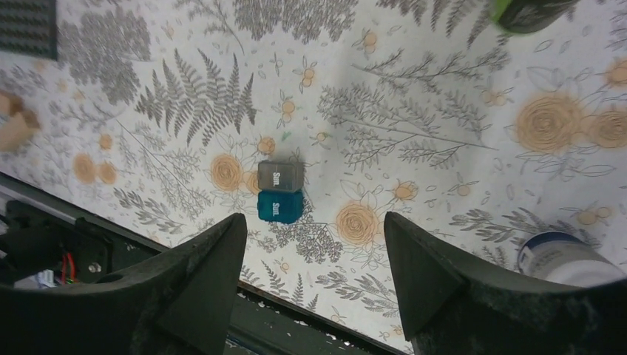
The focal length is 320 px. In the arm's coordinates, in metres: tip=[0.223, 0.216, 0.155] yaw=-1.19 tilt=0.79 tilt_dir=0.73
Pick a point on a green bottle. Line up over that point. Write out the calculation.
Green bottle: at (523, 16)
Going straight down, the gripper lands at: (372, 177)
Gap right in the image ≈ 0.102 m
Gap up in the image ≈ 0.111 m
Image right, in the arm's axes = (cos(yaw), sin(yaw)) = (cos(-1.19), sin(-1.19)) = (0.372, -0.928)
Image up, in the arm's axes = (-sin(yaw), cos(yaw)) = (0.928, 0.372)
Move = gap right × image right + gap up × image up = 0.102 × (0.372, -0.928) + 0.111 × (0.928, 0.372) = (0.141, -0.053) m
Target = tip + move = (0.223, 0.216) + (0.141, -0.053) = (0.364, 0.163) m
Distance to move = √(0.141² + (-0.053)²) = 0.151 m
Lined up to begin with (within 0.02 m)? 0.151 ≥ 0.02, so no
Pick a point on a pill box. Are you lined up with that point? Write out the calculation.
Pill box: at (282, 175)
Going straight down, the gripper lands at: (372, 177)
Gap right in the image ≈ -0.079 m
Gap up in the image ≈ 0.002 m
Image right, in the arm's axes = (cos(yaw), sin(yaw)) = (cos(-1.19), sin(-1.19)) = (0.372, -0.928)
Image up, in the arm's axes = (-sin(yaw), cos(yaw)) = (0.928, 0.372)
Move = gap right × image right + gap up × image up = -0.079 × (0.372, -0.928) + 0.002 × (0.928, 0.372) = (-0.028, 0.074) m
Target = tip + move = (0.223, 0.216) + (-0.028, 0.074) = (0.195, 0.290) m
Distance to move = √((-0.028)² + 0.074²) = 0.079 m
Lined up (within 0.02 m)? 0.079 ≥ 0.02, so no
